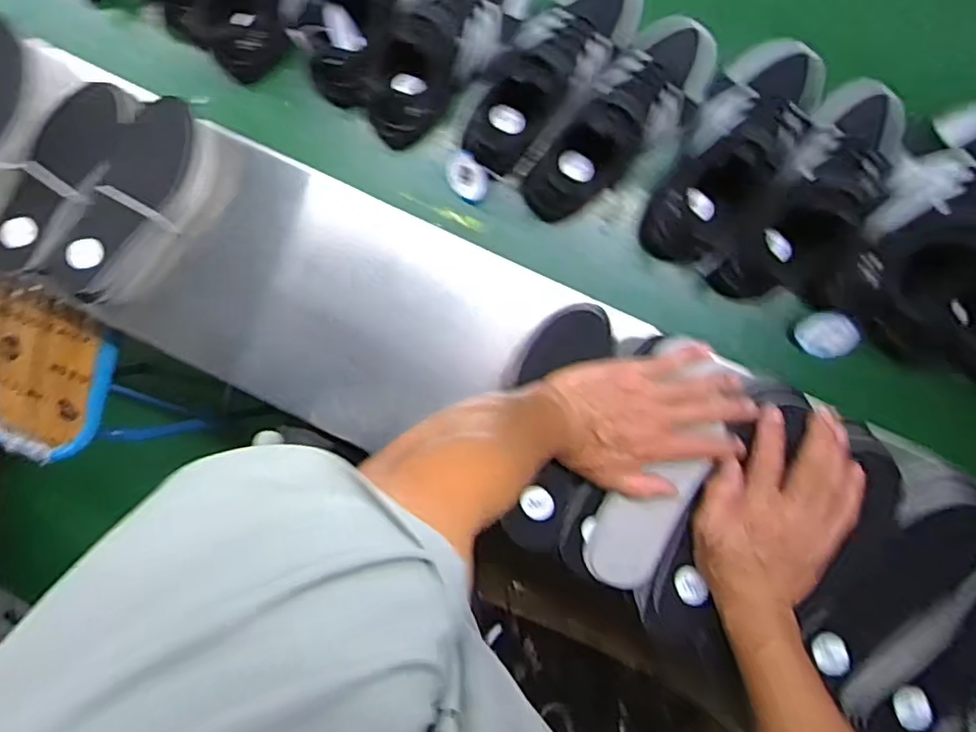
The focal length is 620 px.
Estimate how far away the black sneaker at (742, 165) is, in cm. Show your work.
Edges: (799, 40), (667, 261)
Physical size across the view ≈ 22.6 cm
Size in the image = √((799 - 667)² + (261 - 40)²) = 257 px
Depth = focal length · physical size / size in the image = 620 · 22.6 / 257 = 54.5 cm
